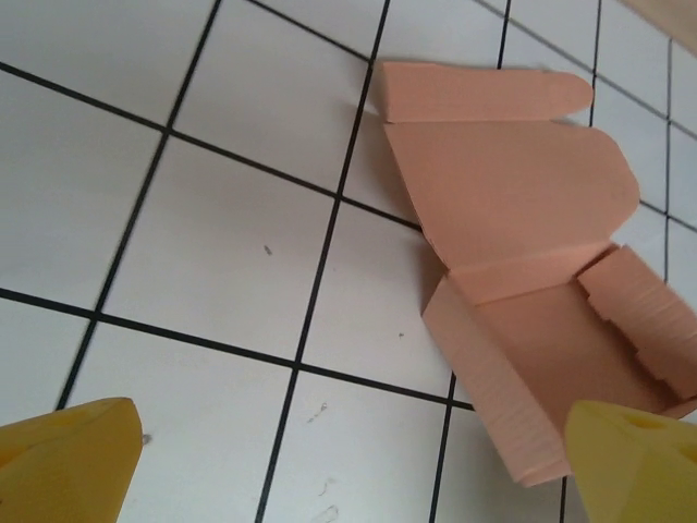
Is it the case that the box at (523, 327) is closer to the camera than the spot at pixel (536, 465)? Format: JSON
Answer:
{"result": false}
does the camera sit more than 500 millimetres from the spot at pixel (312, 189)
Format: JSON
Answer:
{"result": false}
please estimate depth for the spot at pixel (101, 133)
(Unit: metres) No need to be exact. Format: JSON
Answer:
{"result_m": 0.21}
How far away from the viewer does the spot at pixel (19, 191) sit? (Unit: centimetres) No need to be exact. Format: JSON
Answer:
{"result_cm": 19}
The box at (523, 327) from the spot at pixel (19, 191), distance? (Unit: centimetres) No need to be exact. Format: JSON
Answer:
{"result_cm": 29}
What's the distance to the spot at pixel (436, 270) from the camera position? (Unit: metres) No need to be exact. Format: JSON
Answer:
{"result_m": 0.27}
